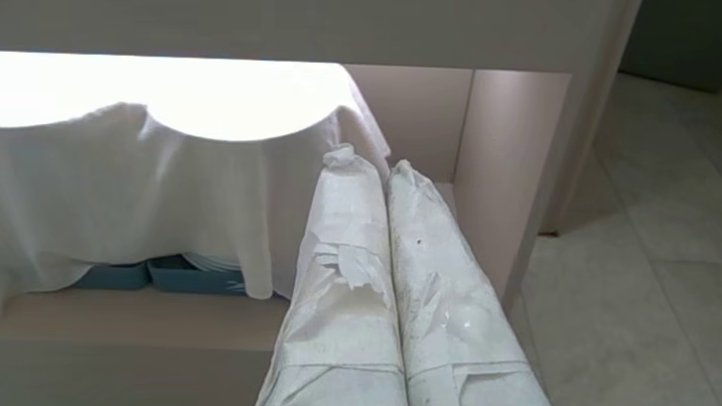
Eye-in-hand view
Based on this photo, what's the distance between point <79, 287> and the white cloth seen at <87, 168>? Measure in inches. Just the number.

7.7

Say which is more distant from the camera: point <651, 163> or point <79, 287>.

point <651, 163>

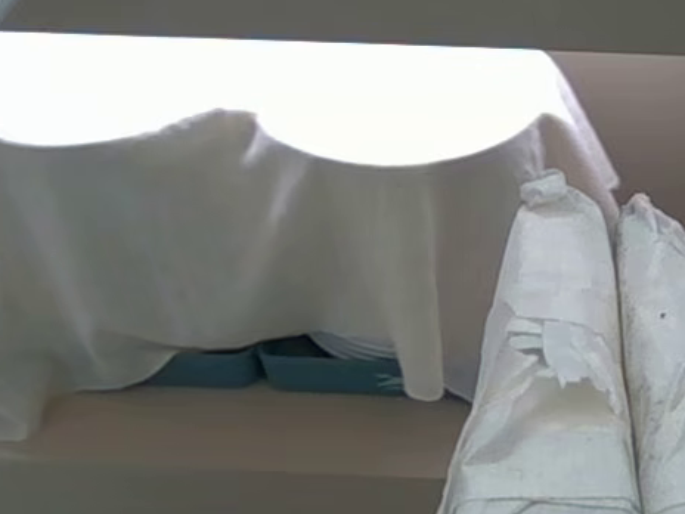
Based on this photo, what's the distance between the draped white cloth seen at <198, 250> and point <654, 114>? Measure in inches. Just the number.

18.8

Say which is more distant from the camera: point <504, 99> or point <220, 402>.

point <220, 402>

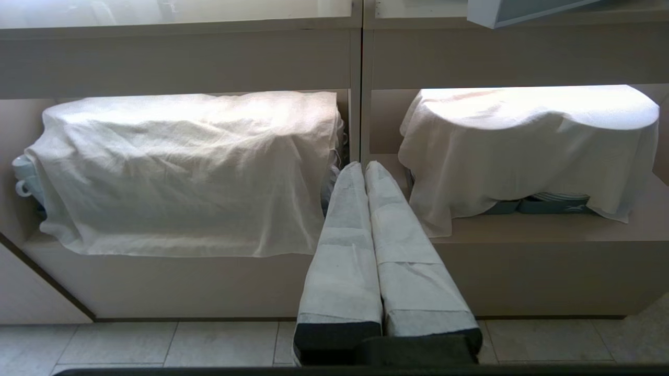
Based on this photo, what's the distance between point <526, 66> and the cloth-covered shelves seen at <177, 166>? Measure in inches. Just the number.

28.6

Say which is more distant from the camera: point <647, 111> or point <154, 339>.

point <154, 339>

